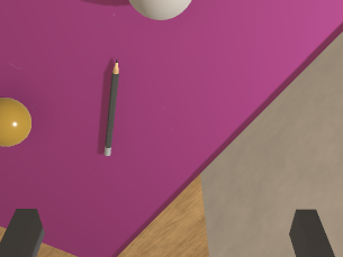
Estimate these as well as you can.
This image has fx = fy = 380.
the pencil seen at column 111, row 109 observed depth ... 45.9cm.
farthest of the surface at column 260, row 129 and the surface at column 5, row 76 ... The surface at column 260, row 129.
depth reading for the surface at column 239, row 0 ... 39.8cm.
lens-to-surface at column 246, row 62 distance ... 43.5cm.
